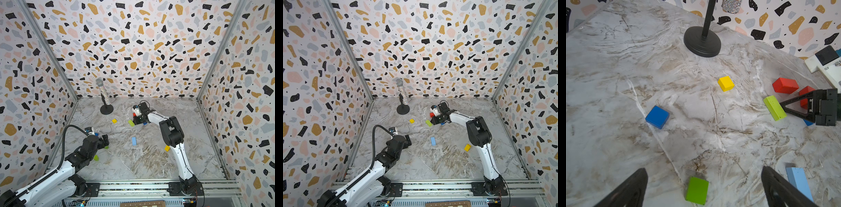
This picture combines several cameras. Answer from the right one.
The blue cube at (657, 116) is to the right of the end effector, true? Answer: no
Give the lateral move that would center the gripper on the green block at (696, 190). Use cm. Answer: left 1 cm
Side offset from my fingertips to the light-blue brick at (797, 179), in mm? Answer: right 180 mm
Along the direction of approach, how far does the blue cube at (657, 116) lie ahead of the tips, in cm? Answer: 12 cm
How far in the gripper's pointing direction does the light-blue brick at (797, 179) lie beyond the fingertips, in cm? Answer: 8 cm
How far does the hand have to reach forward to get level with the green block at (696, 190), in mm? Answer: 44 mm
